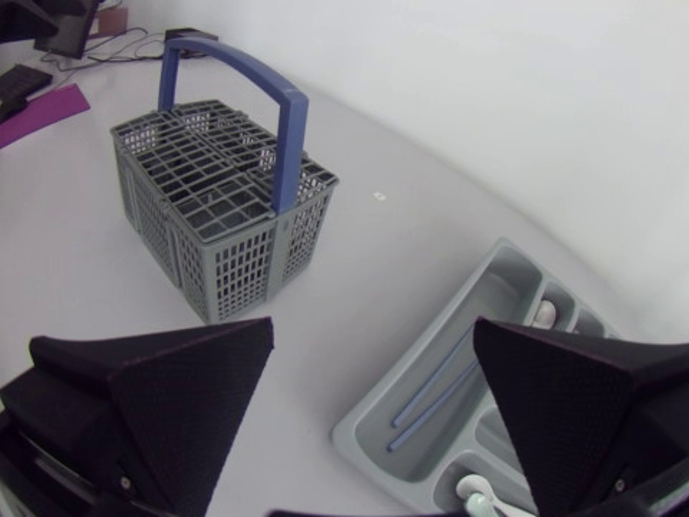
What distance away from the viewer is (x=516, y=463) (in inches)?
9.53

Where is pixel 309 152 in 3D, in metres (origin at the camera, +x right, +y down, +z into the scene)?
(-0.065, -0.186, 0.557)

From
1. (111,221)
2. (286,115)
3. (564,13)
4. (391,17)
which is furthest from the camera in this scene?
(391,17)

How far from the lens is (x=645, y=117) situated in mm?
375

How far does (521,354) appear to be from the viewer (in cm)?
7.0

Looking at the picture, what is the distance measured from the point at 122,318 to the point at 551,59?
0.778 m

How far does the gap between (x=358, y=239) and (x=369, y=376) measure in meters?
0.194

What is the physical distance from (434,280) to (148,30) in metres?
1.954

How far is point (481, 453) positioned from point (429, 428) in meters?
0.059

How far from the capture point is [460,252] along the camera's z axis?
47.2 cm

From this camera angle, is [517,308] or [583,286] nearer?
[517,308]

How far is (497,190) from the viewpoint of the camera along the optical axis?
658 millimetres

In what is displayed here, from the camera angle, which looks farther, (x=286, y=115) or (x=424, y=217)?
(x=424, y=217)

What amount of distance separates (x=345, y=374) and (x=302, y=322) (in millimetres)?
67

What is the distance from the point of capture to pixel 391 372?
260 mm

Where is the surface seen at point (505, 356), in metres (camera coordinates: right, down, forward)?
(0.043, 0.027, 0.078)

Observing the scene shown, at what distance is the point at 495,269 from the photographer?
0.434 meters

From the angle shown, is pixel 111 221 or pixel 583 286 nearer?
pixel 111 221

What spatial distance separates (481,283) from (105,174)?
1.887 feet

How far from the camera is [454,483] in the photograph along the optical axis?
0.230 m

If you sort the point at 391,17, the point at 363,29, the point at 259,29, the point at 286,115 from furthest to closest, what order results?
the point at 259,29, the point at 363,29, the point at 391,17, the point at 286,115

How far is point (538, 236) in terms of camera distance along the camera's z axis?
586mm

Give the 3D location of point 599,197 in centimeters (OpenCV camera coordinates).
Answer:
(52.2, -12.1, 51.5)
